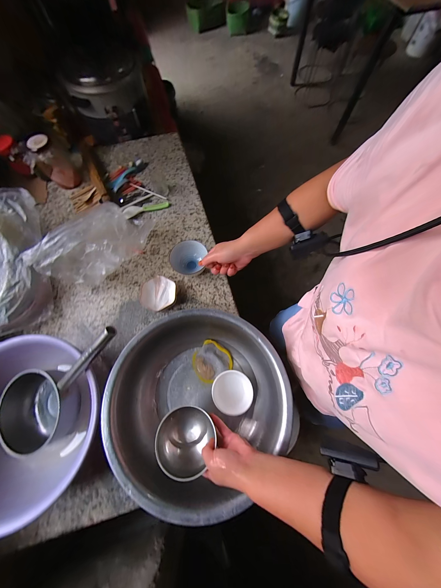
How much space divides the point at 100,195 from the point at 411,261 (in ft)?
2.766

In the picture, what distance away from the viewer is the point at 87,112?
0.772m

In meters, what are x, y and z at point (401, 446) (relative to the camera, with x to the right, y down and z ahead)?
(0.166, 0.139, 0.187)

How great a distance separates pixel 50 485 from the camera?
0.406 m

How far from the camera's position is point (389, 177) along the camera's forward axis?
185 millimetres

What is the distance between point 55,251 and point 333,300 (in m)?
0.686

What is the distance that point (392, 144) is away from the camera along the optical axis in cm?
17.9

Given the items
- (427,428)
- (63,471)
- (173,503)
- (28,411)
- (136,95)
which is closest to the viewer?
(427,428)

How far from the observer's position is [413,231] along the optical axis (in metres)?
0.161

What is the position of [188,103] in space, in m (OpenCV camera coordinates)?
(-0.312, -1.830, 1.968)

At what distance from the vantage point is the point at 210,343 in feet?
1.792

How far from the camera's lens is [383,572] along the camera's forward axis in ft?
0.658

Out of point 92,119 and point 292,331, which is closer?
point 292,331

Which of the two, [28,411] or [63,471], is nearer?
[63,471]

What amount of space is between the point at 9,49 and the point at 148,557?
5.336ft

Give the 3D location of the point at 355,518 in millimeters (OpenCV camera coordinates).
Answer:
(154, 256, 233)

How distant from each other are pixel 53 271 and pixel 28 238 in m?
0.128

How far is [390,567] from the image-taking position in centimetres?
19.9

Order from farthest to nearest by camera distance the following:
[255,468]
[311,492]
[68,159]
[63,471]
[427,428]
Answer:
[68,159] → [63,471] → [255,468] → [311,492] → [427,428]

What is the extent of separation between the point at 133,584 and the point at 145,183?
1.073 m

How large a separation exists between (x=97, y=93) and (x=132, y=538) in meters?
1.388

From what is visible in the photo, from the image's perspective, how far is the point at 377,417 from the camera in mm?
206

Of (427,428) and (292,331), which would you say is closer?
(427,428)
